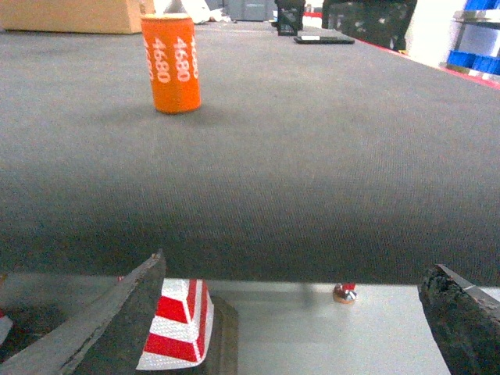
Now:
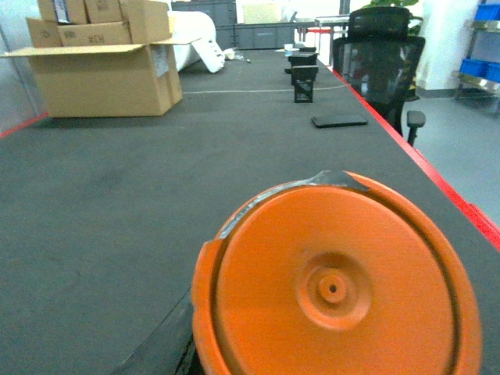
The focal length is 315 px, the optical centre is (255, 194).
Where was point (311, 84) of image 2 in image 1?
[296, 15]
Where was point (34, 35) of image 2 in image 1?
out of view
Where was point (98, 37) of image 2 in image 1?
out of view
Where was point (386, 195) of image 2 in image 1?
moved
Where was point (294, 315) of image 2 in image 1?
out of view
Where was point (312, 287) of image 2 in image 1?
out of view
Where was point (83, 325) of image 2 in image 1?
out of view
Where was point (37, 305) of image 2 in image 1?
out of view
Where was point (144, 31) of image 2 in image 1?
out of view
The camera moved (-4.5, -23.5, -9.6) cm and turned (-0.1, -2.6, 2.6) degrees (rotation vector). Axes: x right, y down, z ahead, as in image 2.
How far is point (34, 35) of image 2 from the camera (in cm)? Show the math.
Match in image 1: out of view, so can't triangulate
Depth by eye ~ 111.7 cm
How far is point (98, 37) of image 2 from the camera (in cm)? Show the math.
Match in image 1: out of view, so can't triangulate
Depth by eye ~ 108.2 cm
